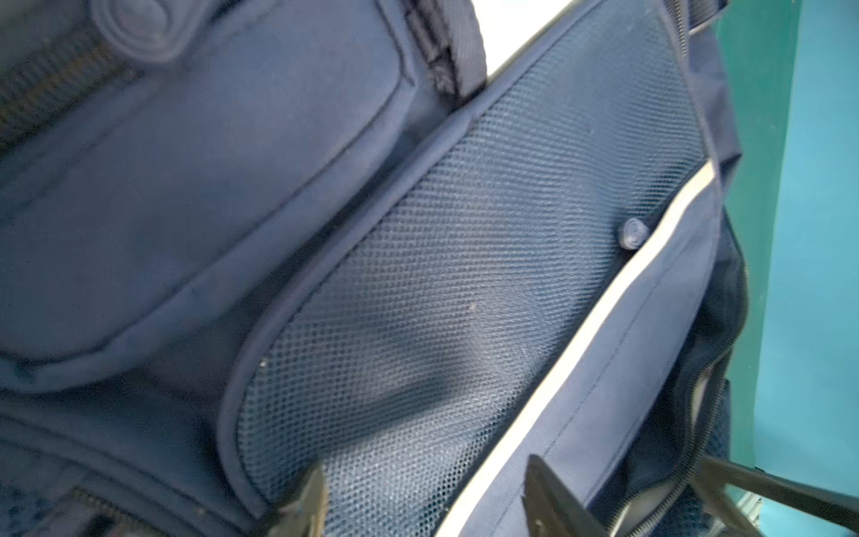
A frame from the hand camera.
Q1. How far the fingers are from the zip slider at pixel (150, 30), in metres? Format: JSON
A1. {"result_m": 0.113}

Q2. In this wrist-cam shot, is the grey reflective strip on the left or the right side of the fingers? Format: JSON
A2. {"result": "right"}

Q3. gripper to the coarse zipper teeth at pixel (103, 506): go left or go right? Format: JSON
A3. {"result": "left"}

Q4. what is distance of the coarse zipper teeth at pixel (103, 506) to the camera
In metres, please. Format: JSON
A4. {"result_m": 0.064}

